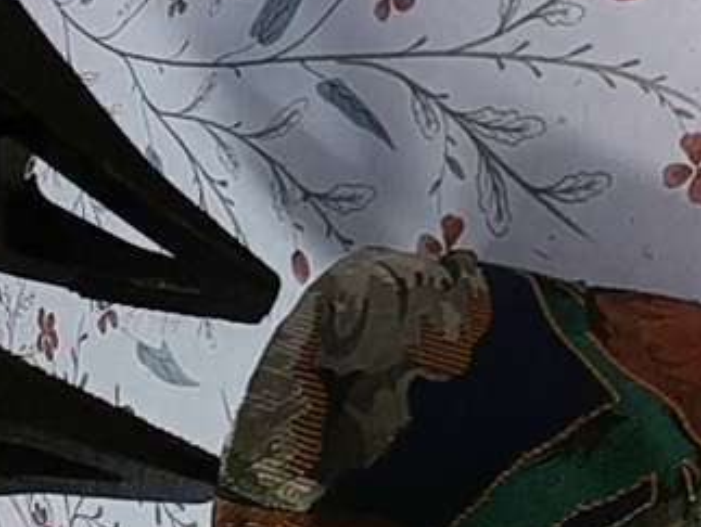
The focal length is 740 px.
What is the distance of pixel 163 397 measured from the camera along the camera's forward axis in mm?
215

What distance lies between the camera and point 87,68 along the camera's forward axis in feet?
0.838

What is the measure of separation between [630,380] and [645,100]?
0.060m

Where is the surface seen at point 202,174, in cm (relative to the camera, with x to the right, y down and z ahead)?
(-4.2, -2.5, 20.6)

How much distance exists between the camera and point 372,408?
0.094 m

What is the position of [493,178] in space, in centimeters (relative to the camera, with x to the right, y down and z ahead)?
(2.9, -1.7, 14.6)

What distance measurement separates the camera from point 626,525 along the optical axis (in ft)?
0.262

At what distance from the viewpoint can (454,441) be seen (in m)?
0.091

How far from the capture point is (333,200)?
17.4 centimetres

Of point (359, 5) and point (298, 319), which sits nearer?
point (298, 319)

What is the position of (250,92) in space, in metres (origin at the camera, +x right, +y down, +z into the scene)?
(-0.027, -0.046, 0.195)

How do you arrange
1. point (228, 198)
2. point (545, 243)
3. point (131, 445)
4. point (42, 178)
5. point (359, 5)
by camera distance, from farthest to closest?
point (42, 178) > point (228, 198) > point (359, 5) > point (545, 243) > point (131, 445)

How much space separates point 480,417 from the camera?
9.1 centimetres

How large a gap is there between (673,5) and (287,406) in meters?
0.098

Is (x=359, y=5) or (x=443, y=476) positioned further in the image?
(x=359, y=5)

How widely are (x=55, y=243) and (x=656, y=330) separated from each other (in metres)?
0.124

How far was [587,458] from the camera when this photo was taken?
8.6 cm

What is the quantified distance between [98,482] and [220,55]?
0.128 m

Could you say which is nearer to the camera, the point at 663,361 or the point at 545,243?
the point at 663,361

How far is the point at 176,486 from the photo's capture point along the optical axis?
12.0 cm

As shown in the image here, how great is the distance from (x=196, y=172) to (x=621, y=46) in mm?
125

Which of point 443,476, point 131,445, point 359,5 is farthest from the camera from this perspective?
point 359,5

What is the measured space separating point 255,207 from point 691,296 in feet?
0.369
